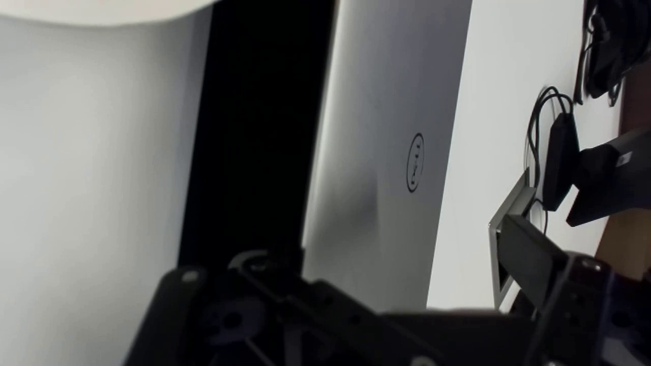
(1) Could you estimate how far the point at column 99, row 57 is from the camera?
Solution: 0.134m
(2) Estimate the distance from the camera to the point at column 289, row 334.
Solution: 0.098m
(3) Which is the far one, the point at column 573, row 182 or the point at column 578, row 266?
Solution: the point at column 573, row 182
(4) Find the depth of the point at column 508, row 207.
Solution: 0.521m
(5) What's the camera depth reading for the point at column 123, row 231?
Solution: 0.149m
